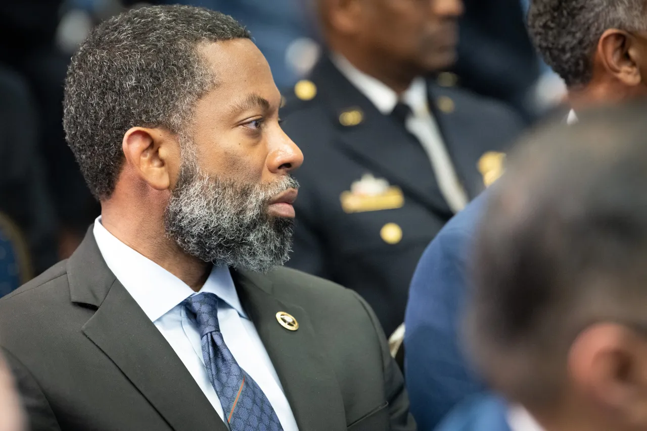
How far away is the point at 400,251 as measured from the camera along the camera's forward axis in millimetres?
5555

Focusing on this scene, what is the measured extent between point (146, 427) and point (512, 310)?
1539mm

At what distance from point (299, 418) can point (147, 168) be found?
633mm

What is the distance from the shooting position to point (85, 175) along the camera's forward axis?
12.5 ft

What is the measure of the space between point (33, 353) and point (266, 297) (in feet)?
2.76

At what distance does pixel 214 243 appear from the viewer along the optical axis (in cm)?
358

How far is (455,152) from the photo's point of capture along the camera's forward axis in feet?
20.0

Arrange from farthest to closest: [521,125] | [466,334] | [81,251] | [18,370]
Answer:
[521,125] → [81,251] → [18,370] → [466,334]

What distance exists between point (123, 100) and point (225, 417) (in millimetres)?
770

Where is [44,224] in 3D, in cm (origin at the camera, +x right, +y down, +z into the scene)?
(-104, 3, 625)

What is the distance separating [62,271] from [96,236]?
14 centimetres

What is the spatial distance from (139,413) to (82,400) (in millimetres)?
119

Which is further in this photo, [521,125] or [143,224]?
[521,125]

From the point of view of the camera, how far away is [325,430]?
340 cm

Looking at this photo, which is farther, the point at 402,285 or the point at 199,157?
the point at 402,285

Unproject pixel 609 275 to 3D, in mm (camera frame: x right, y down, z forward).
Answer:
(261, 55, 1536)

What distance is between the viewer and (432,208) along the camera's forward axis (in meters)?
5.82

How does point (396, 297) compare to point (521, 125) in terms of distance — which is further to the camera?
point (521, 125)

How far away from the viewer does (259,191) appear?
3.64m

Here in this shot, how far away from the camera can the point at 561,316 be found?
1615mm

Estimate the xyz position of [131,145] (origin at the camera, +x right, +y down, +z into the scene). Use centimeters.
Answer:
(-41, -15, 358)

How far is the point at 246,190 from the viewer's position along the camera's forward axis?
3.62 m

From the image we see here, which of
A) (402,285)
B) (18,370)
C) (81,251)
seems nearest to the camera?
(18,370)
